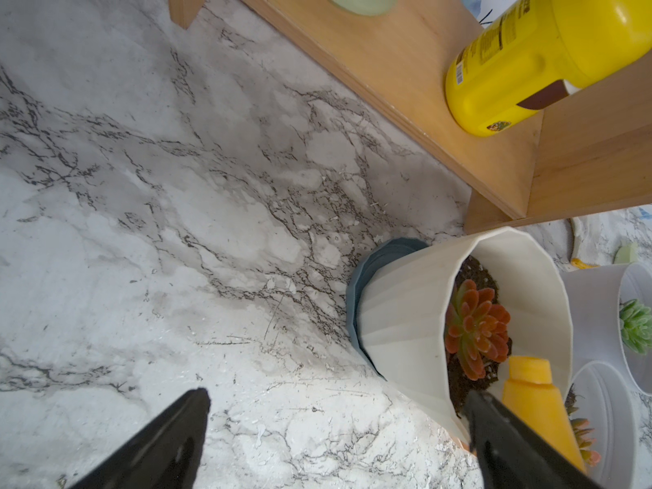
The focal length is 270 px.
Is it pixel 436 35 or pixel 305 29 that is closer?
pixel 305 29

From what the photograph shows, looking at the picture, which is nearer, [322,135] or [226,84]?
[226,84]

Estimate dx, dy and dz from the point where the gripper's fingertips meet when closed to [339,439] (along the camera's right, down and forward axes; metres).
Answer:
(0.009, 0.114, 0.153)

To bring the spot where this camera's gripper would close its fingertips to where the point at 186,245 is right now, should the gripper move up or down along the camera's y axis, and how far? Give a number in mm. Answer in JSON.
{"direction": "up", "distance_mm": 51}

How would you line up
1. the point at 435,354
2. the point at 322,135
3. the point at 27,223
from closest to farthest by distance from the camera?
the point at 435,354 → the point at 27,223 → the point at 322,135

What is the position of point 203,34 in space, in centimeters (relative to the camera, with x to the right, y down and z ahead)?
(-10.1, -16.3, 23.5)

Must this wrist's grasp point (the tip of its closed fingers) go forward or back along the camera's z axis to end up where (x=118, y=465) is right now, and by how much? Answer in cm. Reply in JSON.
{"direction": "back", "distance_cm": 2.8}

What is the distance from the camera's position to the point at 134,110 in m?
0.209

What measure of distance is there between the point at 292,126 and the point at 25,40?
180 millimetres

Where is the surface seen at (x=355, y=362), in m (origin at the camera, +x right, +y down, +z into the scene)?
(0.029, 0.107, 0.262)

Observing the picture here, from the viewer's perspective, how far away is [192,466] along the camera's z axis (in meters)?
0.090

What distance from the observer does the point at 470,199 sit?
0.351 meters

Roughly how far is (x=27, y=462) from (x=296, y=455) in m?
0.171

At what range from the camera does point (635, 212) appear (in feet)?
1.971

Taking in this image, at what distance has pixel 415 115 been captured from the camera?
0.734ft

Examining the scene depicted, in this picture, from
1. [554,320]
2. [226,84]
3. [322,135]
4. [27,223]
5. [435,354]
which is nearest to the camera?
[435,354]

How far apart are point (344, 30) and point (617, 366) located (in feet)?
1.233

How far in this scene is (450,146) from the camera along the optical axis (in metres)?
0.237

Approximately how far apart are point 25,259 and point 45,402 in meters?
0.083

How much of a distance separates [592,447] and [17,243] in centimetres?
49.2

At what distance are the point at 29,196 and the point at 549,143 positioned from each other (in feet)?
1.464

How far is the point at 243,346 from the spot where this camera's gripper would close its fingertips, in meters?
0.148

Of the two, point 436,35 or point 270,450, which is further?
point 436,35

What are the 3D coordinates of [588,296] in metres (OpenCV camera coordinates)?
(0.281, 0.052, 0.280)

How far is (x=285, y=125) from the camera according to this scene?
25.7 centimetres

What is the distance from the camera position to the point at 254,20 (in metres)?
0.255

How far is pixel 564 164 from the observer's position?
263mm
